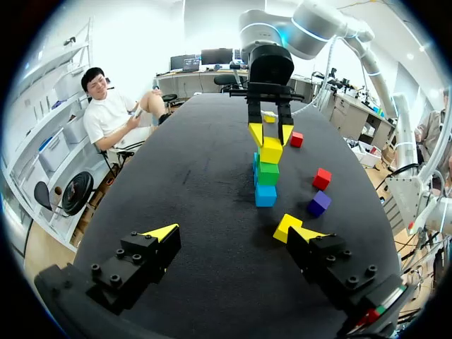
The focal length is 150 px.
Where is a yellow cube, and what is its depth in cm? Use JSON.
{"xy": [272, 148], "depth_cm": 21.8}
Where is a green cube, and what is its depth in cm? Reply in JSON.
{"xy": [267, 171], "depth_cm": 22.4}
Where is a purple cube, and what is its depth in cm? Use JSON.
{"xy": [318, 206], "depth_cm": 22.0}
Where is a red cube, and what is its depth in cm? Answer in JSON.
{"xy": [322, 179], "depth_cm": 26.4}
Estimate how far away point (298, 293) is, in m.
0.14
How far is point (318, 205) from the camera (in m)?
0.22
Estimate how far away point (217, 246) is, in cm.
19.8
